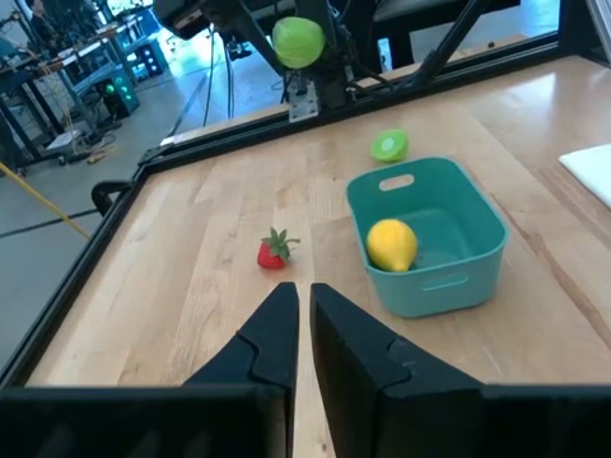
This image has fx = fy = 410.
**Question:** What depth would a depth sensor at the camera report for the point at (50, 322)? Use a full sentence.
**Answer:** From the viewpoint of this photo, the point at (50, 322) is 44.3 centimeters away.

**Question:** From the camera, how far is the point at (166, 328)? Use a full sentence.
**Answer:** From the lens, the point at (166, 328) is about 39.7 centimeters away.

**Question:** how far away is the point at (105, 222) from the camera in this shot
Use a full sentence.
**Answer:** In this image, the depth of the point at (105, 222) is roughly 60.5 centimeters.

